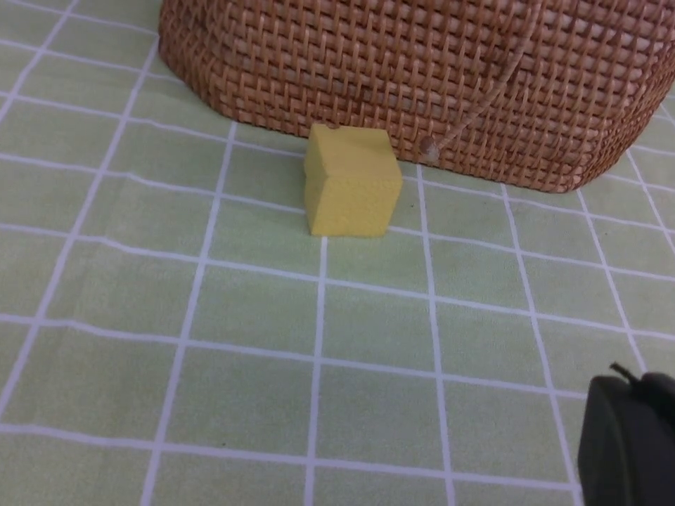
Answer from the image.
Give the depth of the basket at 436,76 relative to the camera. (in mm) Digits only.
288
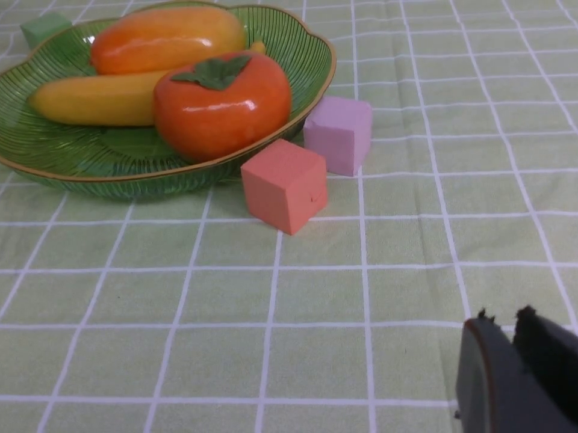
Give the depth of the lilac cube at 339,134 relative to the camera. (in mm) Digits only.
332
